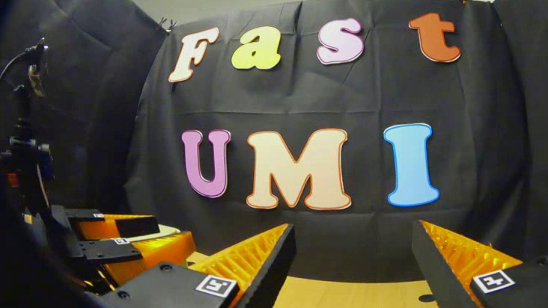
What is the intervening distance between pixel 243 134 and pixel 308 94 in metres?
0.31

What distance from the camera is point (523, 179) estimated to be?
491 mm

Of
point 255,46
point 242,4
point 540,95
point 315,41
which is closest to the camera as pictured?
point 540,95

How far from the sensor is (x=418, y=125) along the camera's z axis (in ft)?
2.22

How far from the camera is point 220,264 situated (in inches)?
4.45

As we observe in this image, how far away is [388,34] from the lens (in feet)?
2.52

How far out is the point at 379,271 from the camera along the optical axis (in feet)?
2.27

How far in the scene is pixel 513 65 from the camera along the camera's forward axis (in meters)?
0.52

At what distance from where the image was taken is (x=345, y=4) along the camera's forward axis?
0.87 metres

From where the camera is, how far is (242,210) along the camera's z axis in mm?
915

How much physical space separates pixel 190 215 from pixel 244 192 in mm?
335

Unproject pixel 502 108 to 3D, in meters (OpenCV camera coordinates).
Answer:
(0.790, -0.152, 0.539)

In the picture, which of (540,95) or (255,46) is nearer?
(540,95)

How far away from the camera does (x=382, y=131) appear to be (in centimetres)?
73.3

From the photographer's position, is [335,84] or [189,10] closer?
[335,84]

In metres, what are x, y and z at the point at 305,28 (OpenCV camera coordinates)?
(0.108, -0.626, 0.925)

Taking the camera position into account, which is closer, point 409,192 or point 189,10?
point 409,192

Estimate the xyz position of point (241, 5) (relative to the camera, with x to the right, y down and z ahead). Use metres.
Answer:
(-0.554, -1.946, 2.377)

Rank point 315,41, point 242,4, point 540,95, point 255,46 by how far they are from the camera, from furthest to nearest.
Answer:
point 242,4
point 255,46
point 315,41
point 540,95

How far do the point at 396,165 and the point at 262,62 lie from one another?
0.71m

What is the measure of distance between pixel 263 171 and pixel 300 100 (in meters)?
0.33

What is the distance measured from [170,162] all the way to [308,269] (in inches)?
30.93

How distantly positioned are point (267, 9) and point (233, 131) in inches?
28.36
